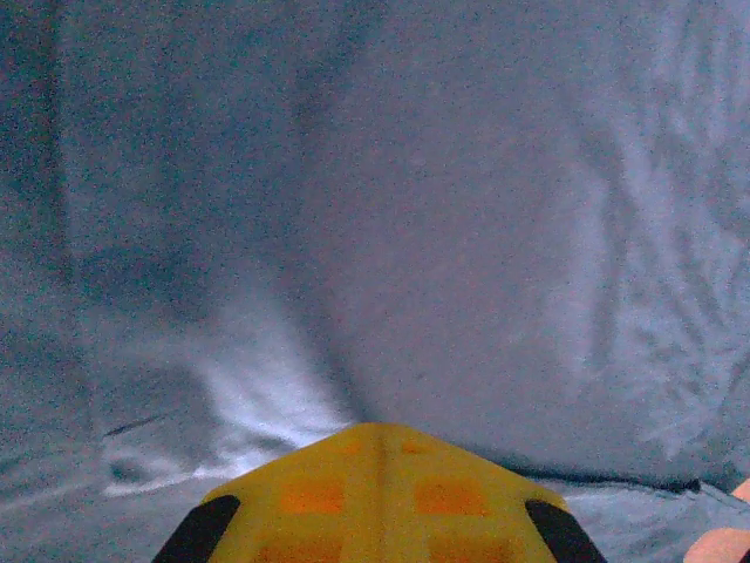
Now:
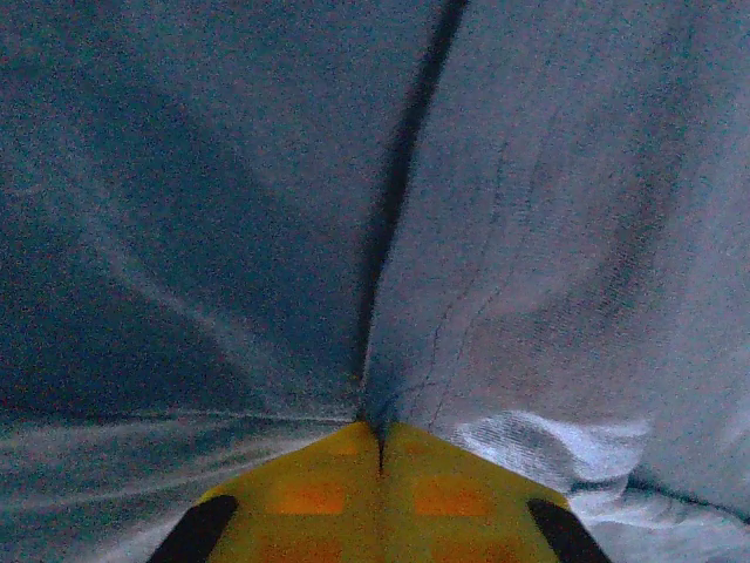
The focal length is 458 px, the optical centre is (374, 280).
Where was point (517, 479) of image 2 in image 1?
on the gripper
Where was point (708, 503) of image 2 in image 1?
[599, 474]
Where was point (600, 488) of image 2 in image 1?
hidden
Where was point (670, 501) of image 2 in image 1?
[542, 475]
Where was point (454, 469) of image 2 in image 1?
on the gripper
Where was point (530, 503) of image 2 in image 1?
on the gripper
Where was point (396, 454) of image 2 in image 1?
on the gripper
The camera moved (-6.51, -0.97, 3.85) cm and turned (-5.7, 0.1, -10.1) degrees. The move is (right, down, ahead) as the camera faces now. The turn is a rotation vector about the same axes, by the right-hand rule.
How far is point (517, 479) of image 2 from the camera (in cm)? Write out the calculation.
In image 1: it moves with the camera, so can't triangulate
Depth by eye ≈ 6.8 cm
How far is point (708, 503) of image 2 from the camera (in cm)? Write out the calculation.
In image 1: (599, 474)
Lens distortion: small
With the camera's turn undone = (599, 474) rotated by (5.7, -0.1, 10.1) degrees = (557, 457)
Parallax in x = 557 - 708 = -151 px
Pixels from centre = 557 - 374 = 183 px
Depth = (focal length · move right - pixels from centre · move ahead) / parallax = (458 · (-6.51) - 183 · 3.85) / (-151) = (-2981.58 - 704.55) / (-151) = -3686.13 / (-151) = 24.4 cm
